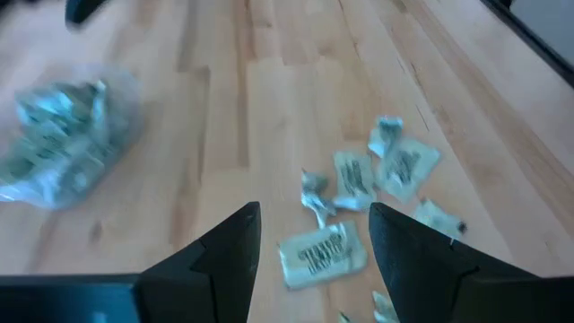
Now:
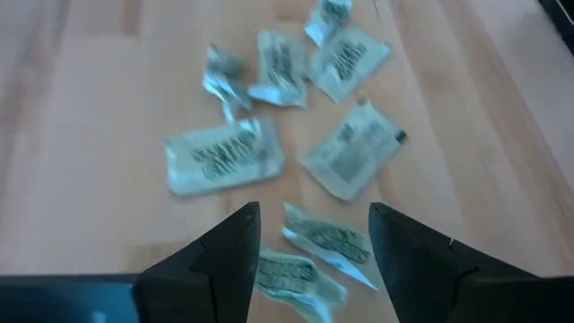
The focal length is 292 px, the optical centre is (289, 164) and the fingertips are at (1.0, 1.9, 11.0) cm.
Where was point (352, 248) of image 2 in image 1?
out of view
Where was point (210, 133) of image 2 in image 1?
[309, 237]
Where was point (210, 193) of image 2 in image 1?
[314, 285]
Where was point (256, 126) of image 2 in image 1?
[341, 228]
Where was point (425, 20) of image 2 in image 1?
[467, 122]
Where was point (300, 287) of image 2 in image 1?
out of view
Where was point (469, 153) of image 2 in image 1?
[530, 237]
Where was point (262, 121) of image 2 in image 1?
[345, 224]
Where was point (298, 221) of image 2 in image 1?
[386, 307]
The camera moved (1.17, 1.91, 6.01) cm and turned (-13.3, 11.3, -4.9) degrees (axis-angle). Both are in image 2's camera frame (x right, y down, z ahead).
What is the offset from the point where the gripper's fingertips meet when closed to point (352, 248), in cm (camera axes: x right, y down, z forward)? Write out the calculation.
Same point in image 1: out of view, so can't triangulate
Depth ≈ 13.9 cm
Right of the camera = (x - centre x) * depth / focal length = (352 - 289) * 13.9 / 292 = 3.0 cm
Down from the camera = (y - centre y) * depth / focal length = (248 - 164) * 13.9 / 292 = 4.0 cm
Offset = (right, down, depth) - fingertips = (3.0, 4.0, 13.9) - (1.0, 1.9, 11.0) = (2.0, 2.1, 2.9) cm
Between the fingers? no
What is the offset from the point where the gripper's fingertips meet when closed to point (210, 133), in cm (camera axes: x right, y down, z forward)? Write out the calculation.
Same point in image 1: (309, 237)
Lens distortion: small
Without the rotation = (309, 237) rotated by (13.3, -11.3, 4.9) degrees = (248, 167)
Shift in x = 248 - 210 = 38 px
Pixels from centre = 248 - 289 = -41 px
Depth = (focal length * move right - pixels from centre * move ahead) / shift = (292 * 1.17 - (-41) * 6.01) / 38 = (341.64 - (-246.41)) / 38 = 588.05 / 38 = 15.5 cm
Right of the camera = (x - centre x) * depth / focal length = (210 - 289) * 15.5 / 292 = -4.2 cm
Down from the camera = (y - centre y) * depth / focal length = (133 - 164) * 15.5 / 292 = -1.6 cm
Offset = (right, down, depth) - fingertips = (-4.2, -1.6, 15.5) - (1.0, 1.9, 11.0) = (-5.2, -3.5, 4.5) cm
Between the fingers? no
